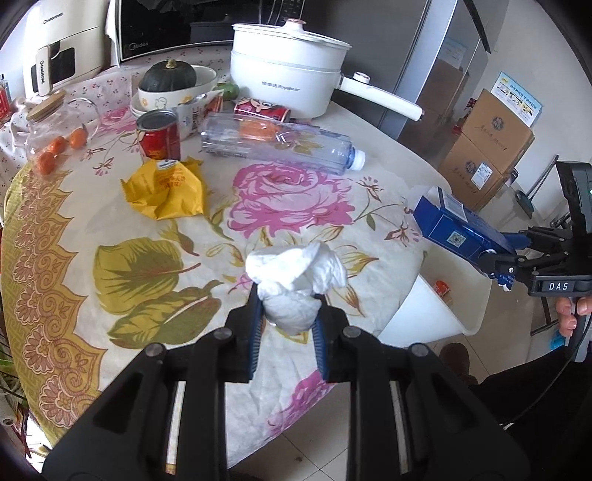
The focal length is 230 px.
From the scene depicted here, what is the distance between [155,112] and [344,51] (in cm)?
33.8

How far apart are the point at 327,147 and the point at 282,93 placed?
0.502ft

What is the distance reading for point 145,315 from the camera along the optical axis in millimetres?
167

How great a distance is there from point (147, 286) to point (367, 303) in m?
0.216

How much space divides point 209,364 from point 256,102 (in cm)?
37.1

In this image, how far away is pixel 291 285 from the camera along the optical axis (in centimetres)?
10.1

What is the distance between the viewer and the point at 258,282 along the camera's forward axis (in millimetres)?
108

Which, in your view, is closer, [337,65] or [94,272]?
[94,272]

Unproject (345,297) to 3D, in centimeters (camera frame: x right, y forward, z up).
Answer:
(5.9, 21.5, -6.4)

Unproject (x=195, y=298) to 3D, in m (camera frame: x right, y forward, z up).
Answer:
(-0.081, 0.188, -0.059)

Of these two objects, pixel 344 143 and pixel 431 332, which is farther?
pixel 431 332

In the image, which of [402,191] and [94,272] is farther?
[402,191]

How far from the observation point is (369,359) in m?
0.062

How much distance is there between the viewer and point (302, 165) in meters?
0.309

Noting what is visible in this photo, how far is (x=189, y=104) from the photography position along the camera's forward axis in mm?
268

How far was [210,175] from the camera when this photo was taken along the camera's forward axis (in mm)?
281

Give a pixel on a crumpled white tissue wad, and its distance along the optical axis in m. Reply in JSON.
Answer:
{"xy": [296, 281], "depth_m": 0.101}

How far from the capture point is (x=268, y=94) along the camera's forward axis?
1.130 ft

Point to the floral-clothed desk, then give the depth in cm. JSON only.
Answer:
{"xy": [148, 229], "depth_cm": 21.7}
